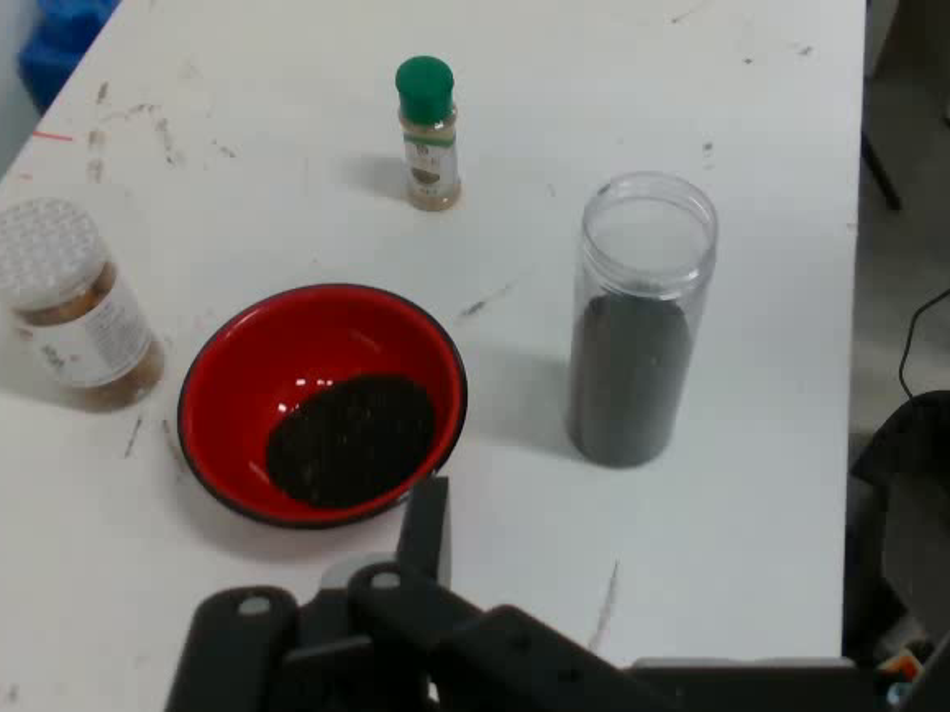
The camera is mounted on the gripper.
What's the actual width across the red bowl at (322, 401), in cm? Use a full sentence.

The red bowl at (322, 401) has a width of 15.6 cm.

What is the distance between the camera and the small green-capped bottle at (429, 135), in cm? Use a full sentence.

The camera sees the small green-capped bottle at (429, 135) at a depth of 63.3 cm.

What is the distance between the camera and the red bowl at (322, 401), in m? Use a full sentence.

The distance between the lens and the red bowl at (322, 401) is 0.594 m.

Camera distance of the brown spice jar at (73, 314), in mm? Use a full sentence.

Seen from the camera, the brown spice jar at (73, 314) lies at a depth of 530 mm.

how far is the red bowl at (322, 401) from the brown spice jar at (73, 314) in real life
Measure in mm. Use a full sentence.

The direct distance between the brown spice jar at (73, 314) and the red bowl at (322, 401) works out to 143 mm.

